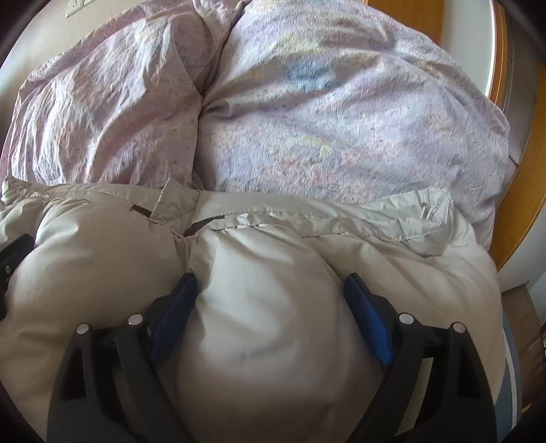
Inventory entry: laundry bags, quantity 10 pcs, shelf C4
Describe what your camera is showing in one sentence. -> Black gripper fingers with dark blue pads are up against a puffy, shiny beige fabric item, with pale patterned fabric behind it.
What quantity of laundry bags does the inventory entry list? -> 10 pcs
Is it the point at (307, 361) or the point at (253, 267) that's farther from the camera? -> The point at (253, 267) is deeper.
Looking at this photo, would you say the point near (266, 340) is nearer to the camera than the point at (414, 168)? -> Yes.
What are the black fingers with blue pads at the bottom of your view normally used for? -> Gripping and holding objects
the depth at the point near (341, 119) in inches? -> 8.0 inches, roughly.
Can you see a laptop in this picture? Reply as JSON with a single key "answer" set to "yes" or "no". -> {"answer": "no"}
